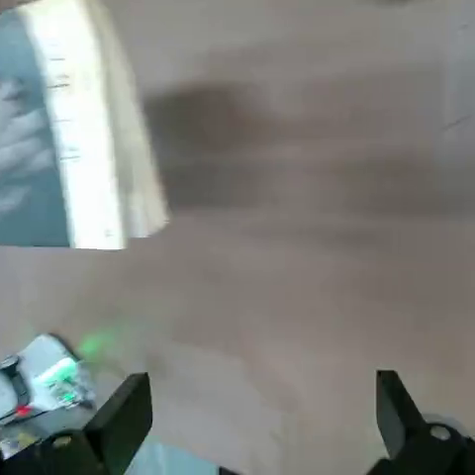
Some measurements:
What is the fingertip distance to the book at <63, 167>?
a. 57 cm
b. 31 cm
c. 105 cm
b.
